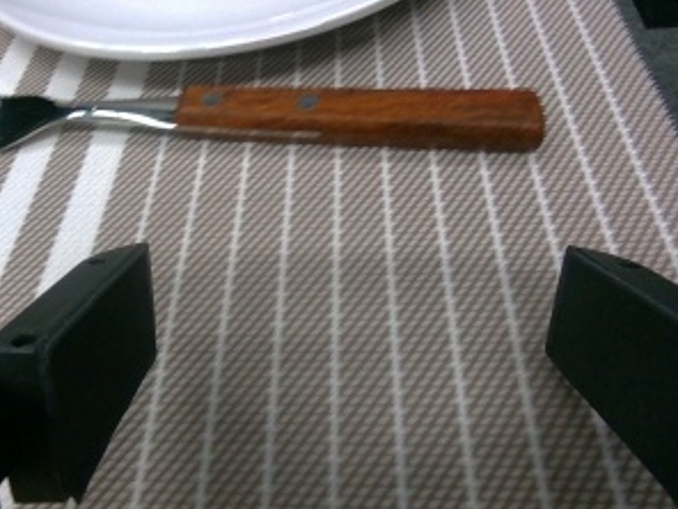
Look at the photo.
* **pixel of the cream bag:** Not in view
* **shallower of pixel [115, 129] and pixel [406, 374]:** Pixel [406, 374]
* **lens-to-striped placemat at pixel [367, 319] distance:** 11.2cm
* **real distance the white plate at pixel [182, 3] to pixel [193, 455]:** 15.2cm
